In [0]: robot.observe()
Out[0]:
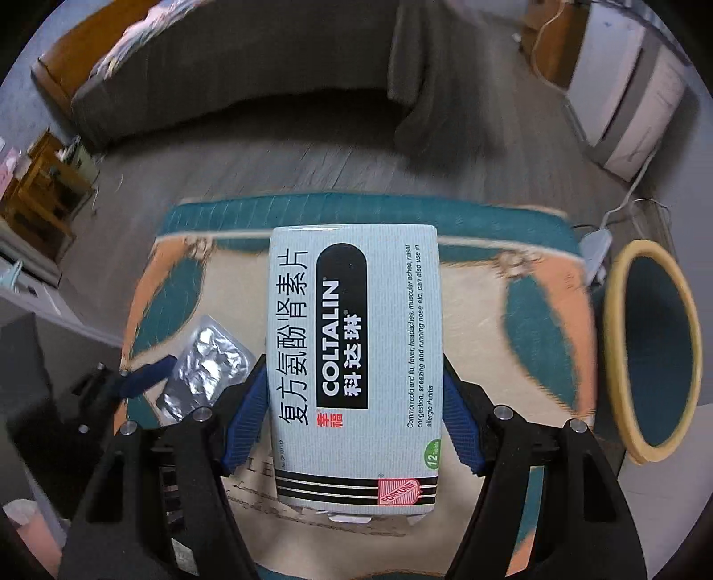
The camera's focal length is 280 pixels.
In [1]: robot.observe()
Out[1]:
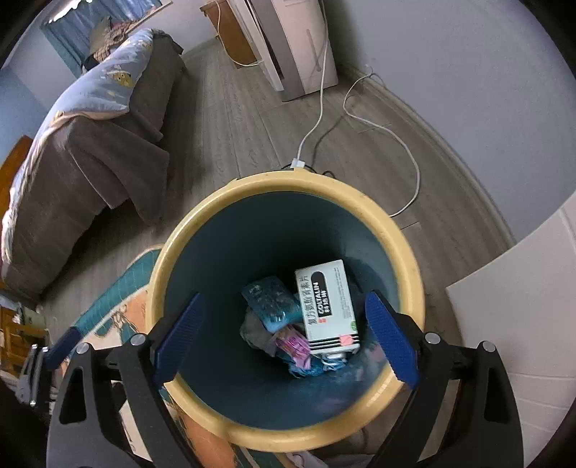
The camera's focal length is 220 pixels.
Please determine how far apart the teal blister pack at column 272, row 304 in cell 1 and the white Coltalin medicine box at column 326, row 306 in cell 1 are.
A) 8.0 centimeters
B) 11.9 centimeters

A) 8.0 centimeters

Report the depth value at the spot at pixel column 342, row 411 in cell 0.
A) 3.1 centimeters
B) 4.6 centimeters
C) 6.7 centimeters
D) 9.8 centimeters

D) 9.8 centimeters

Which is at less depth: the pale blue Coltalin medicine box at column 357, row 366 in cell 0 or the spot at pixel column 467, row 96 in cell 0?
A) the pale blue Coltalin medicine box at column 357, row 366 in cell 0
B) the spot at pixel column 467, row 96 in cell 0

A) the pale blue Coltalin medicine box at column 357, row 366 in cell 0

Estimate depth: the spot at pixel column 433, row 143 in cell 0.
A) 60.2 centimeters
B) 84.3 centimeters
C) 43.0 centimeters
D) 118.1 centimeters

A) 60.2 centimeters

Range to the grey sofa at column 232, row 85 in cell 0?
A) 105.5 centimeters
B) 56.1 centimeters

B) 56.1 centimeters

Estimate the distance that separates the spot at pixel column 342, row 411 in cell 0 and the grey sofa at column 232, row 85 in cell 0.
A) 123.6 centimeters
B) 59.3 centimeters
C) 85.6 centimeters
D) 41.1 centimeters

C) 85.6 centimeters

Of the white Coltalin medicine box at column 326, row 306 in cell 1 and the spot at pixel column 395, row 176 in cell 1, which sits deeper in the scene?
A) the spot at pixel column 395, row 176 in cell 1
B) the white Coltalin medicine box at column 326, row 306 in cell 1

A) the spot at pixel column 395, row 176 in cell 1

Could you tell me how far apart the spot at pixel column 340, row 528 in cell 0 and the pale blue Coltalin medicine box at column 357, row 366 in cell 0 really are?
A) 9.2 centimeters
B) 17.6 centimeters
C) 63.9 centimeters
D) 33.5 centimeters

B) 17.6 centimeters

